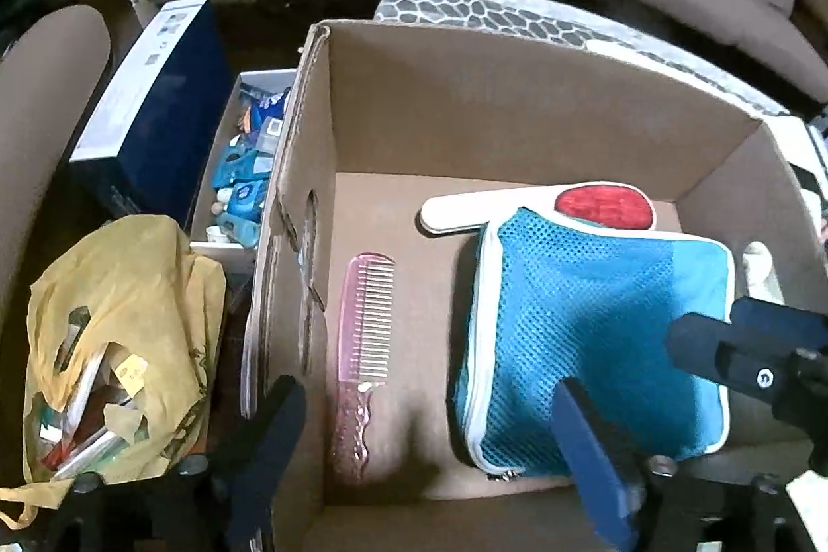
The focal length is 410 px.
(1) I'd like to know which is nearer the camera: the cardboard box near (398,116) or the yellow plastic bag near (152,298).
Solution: The cardboard box is in front.
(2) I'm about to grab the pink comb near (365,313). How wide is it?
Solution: 1.3 inches
